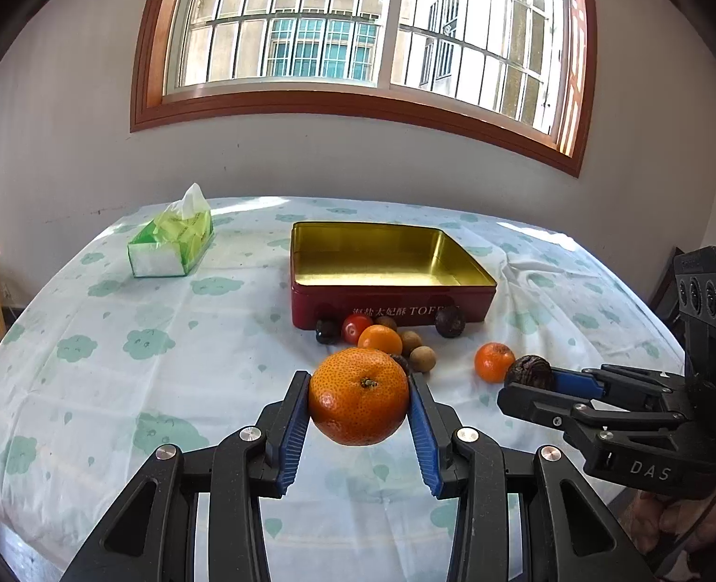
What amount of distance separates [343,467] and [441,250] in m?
0.370

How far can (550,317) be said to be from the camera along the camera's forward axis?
0.351 m

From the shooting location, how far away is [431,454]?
7.4 centimetres

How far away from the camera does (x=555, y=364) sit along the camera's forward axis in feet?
0.910

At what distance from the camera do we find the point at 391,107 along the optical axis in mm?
668

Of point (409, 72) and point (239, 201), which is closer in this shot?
point (239, 201)

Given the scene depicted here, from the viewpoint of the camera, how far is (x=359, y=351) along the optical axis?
11.5cm

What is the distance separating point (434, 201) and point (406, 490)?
816 mm

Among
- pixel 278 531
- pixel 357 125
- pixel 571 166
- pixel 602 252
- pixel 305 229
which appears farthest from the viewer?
pixel 602 252

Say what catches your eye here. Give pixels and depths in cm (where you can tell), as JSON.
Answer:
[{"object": "wood-framed window", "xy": [370, 47]}, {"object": "green tissue pack", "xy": [170, 242], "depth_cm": 31.6}, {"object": "desk", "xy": [121, 370], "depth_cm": 19.8}]

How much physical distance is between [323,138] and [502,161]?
0.561m

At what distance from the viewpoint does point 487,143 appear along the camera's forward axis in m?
0.746

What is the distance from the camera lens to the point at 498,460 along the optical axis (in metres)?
0.063

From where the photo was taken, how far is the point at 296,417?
0.088 meters

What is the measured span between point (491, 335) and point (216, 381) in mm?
294

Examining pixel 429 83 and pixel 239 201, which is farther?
pixel 429 83

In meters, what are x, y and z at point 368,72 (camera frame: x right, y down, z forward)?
(0.036, -0.740, 0.773)

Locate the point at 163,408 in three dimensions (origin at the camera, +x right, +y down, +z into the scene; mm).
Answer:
(-158, 92, 180)
